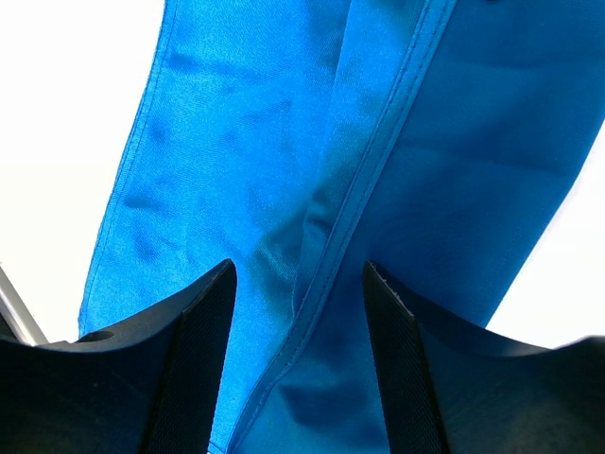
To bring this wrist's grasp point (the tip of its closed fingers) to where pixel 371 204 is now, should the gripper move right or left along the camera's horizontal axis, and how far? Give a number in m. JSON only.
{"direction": "right", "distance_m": 0.027}

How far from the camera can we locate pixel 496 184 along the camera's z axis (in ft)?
0.415

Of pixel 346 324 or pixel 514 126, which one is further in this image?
pixel 346 324

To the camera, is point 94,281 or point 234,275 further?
point 94,281

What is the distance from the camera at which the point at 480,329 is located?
8.3cm

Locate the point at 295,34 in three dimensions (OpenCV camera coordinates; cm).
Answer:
(-0.3, -7.5, 14.5)

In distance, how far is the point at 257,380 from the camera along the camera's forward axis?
15.7 cm

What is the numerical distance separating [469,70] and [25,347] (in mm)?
135

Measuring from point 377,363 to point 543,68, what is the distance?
0.110m

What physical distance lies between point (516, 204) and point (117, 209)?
0.562ft

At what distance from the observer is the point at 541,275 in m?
0.133

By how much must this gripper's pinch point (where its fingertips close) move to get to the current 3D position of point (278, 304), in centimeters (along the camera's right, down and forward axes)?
(-0.8, 1.5, 0.7)

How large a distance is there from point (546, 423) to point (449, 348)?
0.024m

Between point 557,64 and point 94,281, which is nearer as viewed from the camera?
point 557,64

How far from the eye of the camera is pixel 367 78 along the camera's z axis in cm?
13.1

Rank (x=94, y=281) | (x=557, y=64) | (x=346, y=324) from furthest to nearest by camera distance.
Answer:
1. (x=94, y=281)
2. (x=346, y=324)
3. (x=557, y=64)

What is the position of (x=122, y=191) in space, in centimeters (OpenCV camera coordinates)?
(-8.8, -1.7, 17.8)

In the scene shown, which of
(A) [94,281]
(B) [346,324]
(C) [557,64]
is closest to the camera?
(C) [557,64]

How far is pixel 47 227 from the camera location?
211 millimetres

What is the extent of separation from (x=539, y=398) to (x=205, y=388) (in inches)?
3.43

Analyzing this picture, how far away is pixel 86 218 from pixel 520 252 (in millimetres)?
208

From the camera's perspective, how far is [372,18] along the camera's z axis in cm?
12.9

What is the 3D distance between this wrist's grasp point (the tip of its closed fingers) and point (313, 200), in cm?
2.9

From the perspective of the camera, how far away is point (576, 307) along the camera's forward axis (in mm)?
130

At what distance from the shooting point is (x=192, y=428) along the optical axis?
0.094m

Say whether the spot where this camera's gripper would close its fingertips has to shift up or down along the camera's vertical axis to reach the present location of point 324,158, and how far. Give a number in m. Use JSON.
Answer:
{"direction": "up", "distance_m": 0.044}

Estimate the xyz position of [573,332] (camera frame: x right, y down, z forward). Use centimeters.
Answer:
(9.7, 3.8, 13.1)
